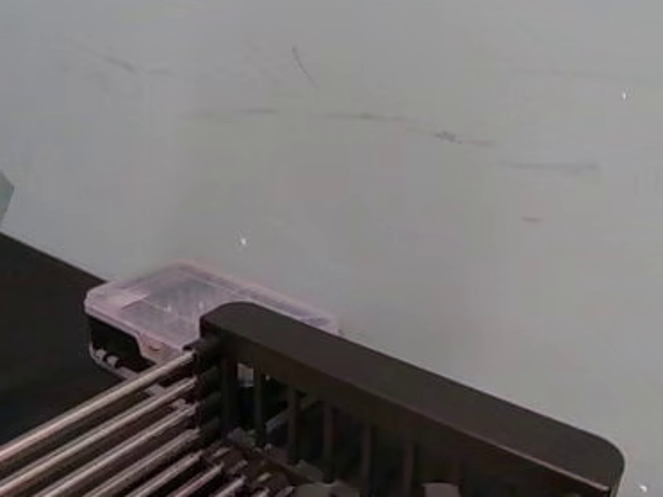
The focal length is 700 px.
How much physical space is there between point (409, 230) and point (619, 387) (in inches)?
5.62

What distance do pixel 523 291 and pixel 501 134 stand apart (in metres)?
0.083

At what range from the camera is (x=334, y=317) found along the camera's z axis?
46.0 cm

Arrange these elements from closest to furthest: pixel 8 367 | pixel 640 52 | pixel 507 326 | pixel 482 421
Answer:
pixel 482 421, pixel 640 52, pixel 507 326, pixel 8 367

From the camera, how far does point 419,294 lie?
41.4 cm

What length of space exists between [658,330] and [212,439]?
236mm

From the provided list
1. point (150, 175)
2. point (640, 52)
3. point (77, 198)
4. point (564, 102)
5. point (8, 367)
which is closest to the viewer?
point (640, 52)

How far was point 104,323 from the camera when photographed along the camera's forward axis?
1.516ft

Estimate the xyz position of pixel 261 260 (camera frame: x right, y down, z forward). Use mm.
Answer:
(-49, 9, 493)

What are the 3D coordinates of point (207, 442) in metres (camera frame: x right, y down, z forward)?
(-0.067, 0.105, 0.375)

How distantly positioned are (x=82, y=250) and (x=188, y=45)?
246 mm

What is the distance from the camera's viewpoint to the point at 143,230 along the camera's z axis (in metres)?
0.574

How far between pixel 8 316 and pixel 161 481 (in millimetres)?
266

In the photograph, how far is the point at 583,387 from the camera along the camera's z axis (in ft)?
1.185

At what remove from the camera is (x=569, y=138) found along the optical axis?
334mm

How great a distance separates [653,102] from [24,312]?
47.3cm

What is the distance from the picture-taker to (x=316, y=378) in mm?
323

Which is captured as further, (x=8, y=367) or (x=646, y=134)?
(x=8, y=367)

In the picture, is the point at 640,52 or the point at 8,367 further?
the point at 8,367

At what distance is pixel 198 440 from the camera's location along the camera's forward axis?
14.57 inches

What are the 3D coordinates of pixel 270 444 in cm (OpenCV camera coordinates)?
(-3.4, 10.9, 38.5)

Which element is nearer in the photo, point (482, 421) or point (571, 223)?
point (482, 421)

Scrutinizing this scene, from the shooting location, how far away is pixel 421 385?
0.307 metres
